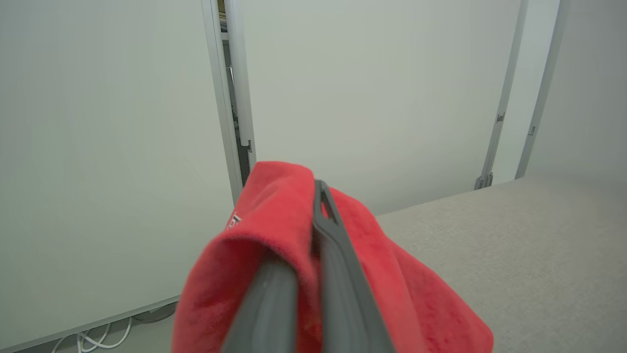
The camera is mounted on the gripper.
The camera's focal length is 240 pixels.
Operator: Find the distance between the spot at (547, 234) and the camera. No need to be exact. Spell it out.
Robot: Seventeen inches
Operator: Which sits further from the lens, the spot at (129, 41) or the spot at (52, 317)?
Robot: The spot at (52, 317)
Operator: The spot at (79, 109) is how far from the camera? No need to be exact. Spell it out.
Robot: Eighteen inches
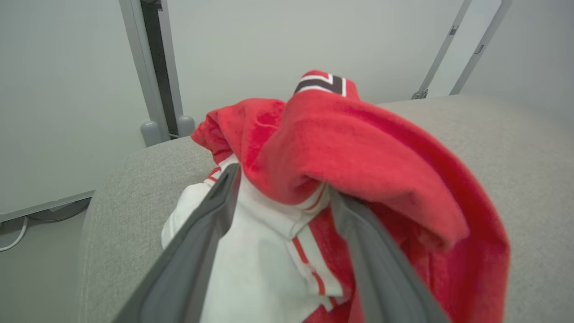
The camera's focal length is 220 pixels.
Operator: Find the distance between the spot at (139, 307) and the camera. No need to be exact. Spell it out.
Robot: Two inches
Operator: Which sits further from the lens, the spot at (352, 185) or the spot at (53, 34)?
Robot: The spot at (53, 34)
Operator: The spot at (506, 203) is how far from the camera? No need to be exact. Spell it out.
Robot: Ten inches
